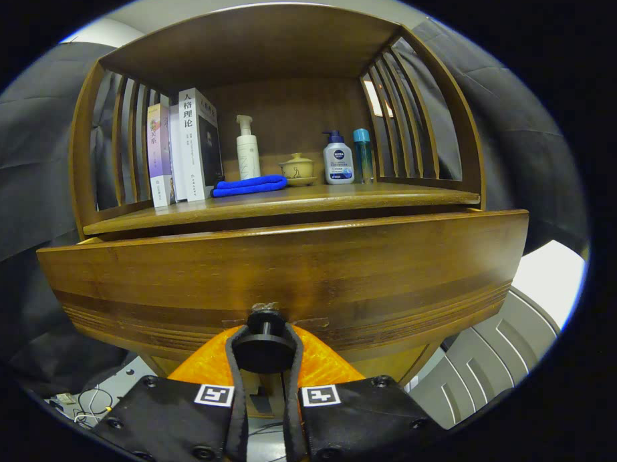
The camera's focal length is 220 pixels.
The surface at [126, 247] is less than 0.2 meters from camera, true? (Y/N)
Y
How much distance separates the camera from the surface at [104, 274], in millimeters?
123 millimeters
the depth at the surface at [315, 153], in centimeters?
53.0 centimeters
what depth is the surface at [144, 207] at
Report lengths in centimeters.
33.9 centimeters
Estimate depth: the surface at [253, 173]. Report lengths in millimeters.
423 millimeters
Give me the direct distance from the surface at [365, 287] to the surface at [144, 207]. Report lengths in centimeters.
41.8 centimeters
